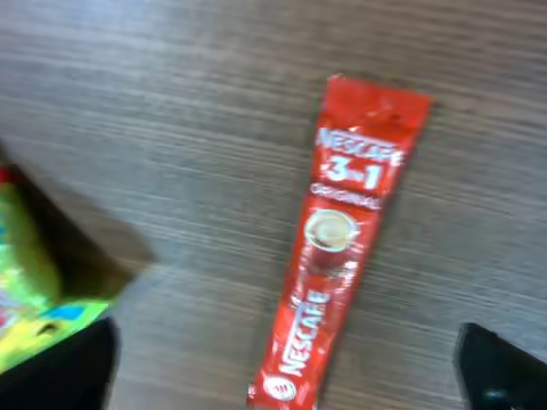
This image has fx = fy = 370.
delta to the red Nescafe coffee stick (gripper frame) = Right by 19 mm, up by 5 mm and forward by 50 mm.
